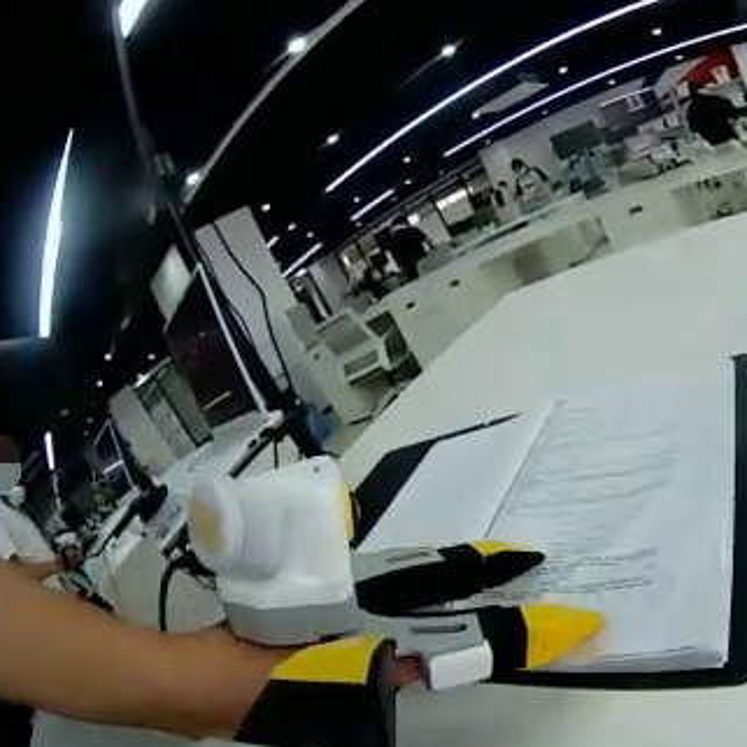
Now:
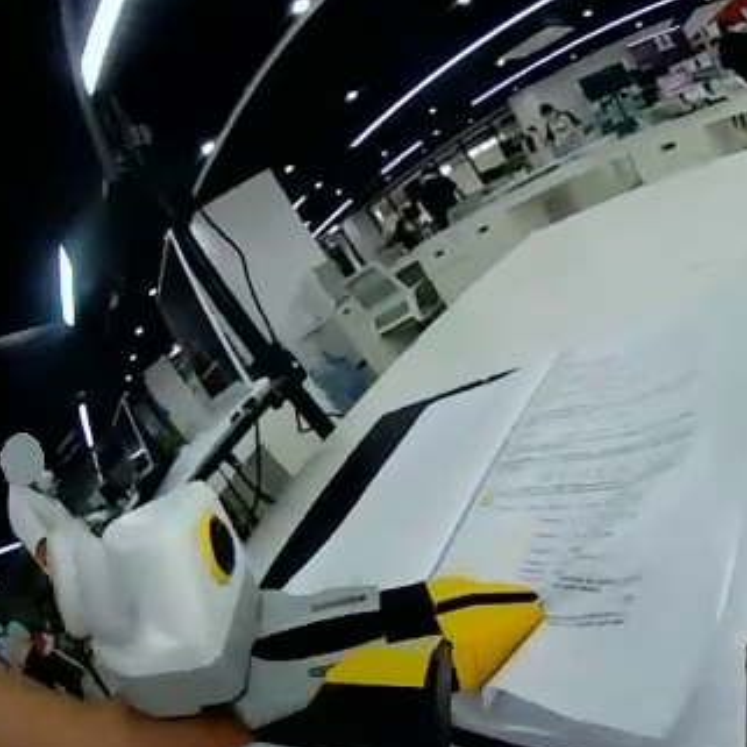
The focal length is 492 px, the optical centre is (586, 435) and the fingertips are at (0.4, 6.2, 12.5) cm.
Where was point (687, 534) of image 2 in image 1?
[676, 534]
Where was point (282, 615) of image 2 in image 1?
[363, 568]
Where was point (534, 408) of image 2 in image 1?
[541, 443]
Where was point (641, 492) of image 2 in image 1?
[639, 503]
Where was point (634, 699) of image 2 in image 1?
[640, 650]
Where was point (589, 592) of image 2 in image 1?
[603, 569]
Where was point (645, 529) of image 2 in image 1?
[644, 529]
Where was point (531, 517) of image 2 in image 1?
[550, 521]
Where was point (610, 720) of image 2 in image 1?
[621, 661]
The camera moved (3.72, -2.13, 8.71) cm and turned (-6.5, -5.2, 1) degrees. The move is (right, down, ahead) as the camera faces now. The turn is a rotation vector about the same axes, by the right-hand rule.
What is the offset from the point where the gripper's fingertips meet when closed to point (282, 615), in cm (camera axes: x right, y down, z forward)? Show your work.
Same point in image 1: (363, 568)
Lens distortion: too large to triangulate
Depth ~ 17.4 cm
Right of the camera ~ -13.2 cm
Down from the camera ~ 7.8 cm
Offset = (right, down, depth) - fingertips = (-13.2, 7.8, 17.4) - (0.4, 6.2, 12.5) = (-13.6, 1.6, 4.9) cm
Between the fingers? no
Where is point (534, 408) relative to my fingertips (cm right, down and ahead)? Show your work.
Same point in image 1: (541, 443)
Lens distortion: small
With the camera's turn undone = (541, 443) rotated by (6.5, 5.2, -1) degrees = (585, 387)
Shift in x = 585 - 534 = 51 px
Pixels from centre = 585 - 586 = -1 px
Depth = (focal length * move right - pixels from centre * move ahead) / shift = (492 * 3.72 - (-1) * 8.71) / 51 = (1830.24 - (-8.71)) / 51 = 1838.95 / 51 = 36.1 cm
Right of the camera = (x - centre x) * depth / focal length = (534 - 586) * 36.1 / 492 = -3.8 cm
Down from the camera = (y - centre y) * depth / focal length = (408 - 435) * 36.1 / 492 = -2.0 cm
Offset = (right, down, depth) - fingertips = (-3.8, -2.0, 36.1) - (0.4, 6.2, 12.5) = (-4.2, -8.2, 23.6) cm
Between the fingers? no
